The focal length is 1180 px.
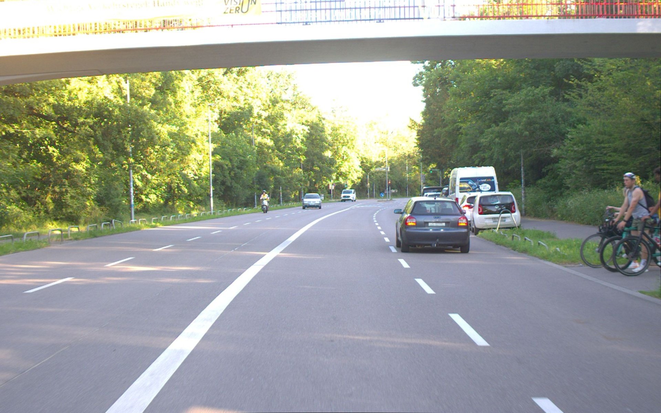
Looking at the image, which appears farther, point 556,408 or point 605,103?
point 605,103

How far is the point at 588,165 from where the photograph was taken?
1803 inches

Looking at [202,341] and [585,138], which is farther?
[585,138]

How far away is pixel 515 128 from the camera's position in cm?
5197

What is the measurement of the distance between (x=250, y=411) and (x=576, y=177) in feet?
147

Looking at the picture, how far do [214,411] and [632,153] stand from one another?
1491 inches

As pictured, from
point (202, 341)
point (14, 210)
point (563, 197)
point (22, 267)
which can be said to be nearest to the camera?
point (202, 341)

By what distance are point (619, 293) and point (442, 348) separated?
719 centimetres

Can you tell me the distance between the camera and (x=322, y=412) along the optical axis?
8188 millimetres

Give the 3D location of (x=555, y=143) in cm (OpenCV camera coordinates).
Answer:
(1014, -263, 5271)

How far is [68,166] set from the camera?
54.1m

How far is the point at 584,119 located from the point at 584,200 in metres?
5.62

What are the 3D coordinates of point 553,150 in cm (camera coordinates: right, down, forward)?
(1016, -230, 5315)

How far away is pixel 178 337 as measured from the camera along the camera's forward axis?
1214 cm

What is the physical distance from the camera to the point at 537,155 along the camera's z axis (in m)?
62.3

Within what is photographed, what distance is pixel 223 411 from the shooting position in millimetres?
8143

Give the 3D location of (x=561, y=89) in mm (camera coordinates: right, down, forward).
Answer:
(10241, -4920, 51762)

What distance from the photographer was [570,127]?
170 feet

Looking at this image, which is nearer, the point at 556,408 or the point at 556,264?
the point at 556,408

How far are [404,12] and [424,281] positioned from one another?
43.7ft

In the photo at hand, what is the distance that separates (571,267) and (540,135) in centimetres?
2968

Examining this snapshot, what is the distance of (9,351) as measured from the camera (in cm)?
1104

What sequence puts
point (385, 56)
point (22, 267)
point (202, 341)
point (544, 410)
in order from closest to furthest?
point (544, 410) < point (202, 341) < point (22, 267) < point (385, 56)
